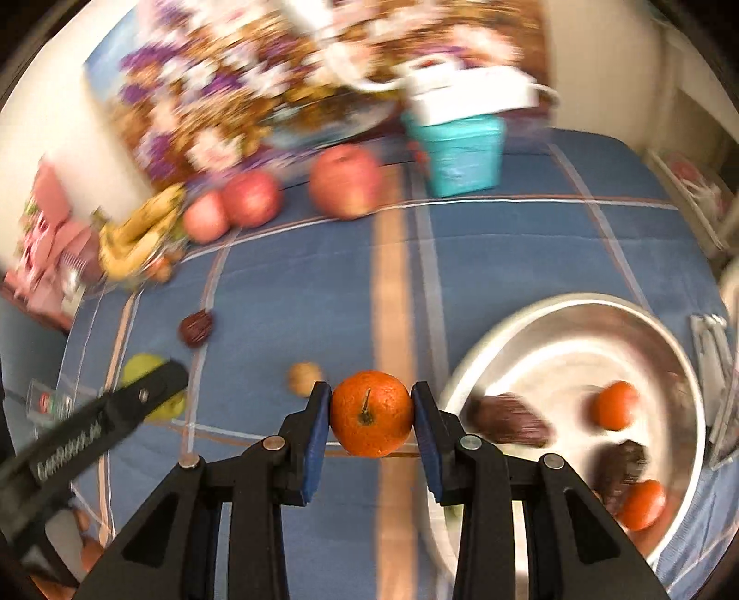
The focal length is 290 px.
depth of point 225,306
Report lengths in m. Number only. 0.278
Of point 352,287 and point 562,449, which one is farther from the camera? point 352,287
between point 503,219 and point 499,419 which is further from camera point 503,219
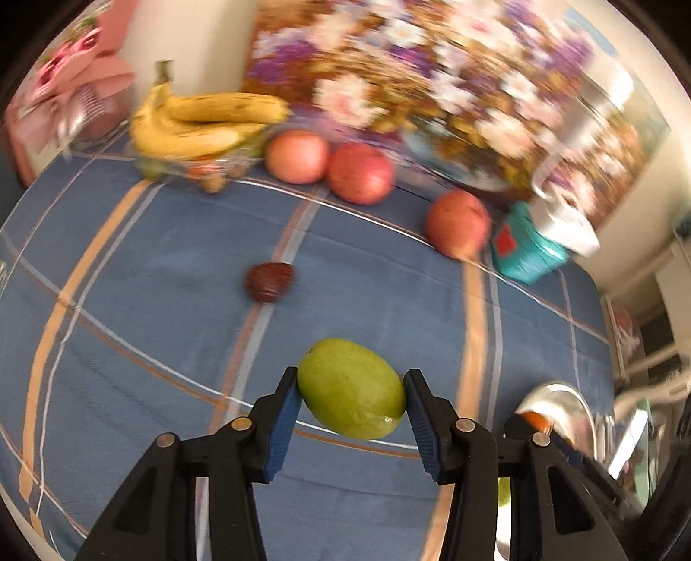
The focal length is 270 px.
depth of point 355,154
Report lengths in m. Number only. 0.260
Of point 224,357 and point 323,221, which one is farther from the camera? point 323,221
between point 328,490 and point 213,454 which is further from camera point 328,490
